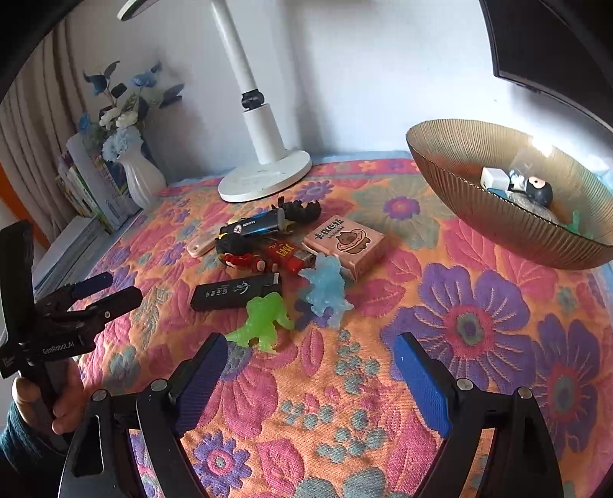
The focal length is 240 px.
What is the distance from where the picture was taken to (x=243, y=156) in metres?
0.457

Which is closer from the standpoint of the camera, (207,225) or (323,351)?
(323,351)

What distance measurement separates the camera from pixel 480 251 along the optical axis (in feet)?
0.534

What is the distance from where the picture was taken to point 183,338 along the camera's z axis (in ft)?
0.570

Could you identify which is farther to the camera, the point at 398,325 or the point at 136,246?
the point at 136,246

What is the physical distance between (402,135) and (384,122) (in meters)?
0.039

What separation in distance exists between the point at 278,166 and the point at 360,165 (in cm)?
12.7

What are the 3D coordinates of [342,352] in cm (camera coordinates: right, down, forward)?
(2.1, 5.0, 14.0)

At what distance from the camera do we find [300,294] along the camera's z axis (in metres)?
0.180

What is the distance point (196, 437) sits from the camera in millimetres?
113

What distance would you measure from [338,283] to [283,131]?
0.374 meters

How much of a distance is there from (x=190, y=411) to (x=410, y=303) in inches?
5.65

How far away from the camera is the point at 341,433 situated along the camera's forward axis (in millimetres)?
104

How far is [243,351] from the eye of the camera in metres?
0.156

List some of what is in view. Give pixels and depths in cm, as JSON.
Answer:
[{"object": "gold ribbed bowl", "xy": [478, 214], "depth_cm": 12.4}, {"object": "pink card box", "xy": [345, 243], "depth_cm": 17.9}, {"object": "black-blue lighter", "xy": [254, 226], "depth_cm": 22.2}, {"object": "red lighter", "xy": [285, 256], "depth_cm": 19.8}, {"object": "black flat box", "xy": [233, 293], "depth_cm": 18.0}]

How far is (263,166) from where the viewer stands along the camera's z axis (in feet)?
1.171

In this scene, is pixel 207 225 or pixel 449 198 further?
pixel 207 225

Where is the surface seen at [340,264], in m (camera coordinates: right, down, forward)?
(0.023, -0.006, 0.172)
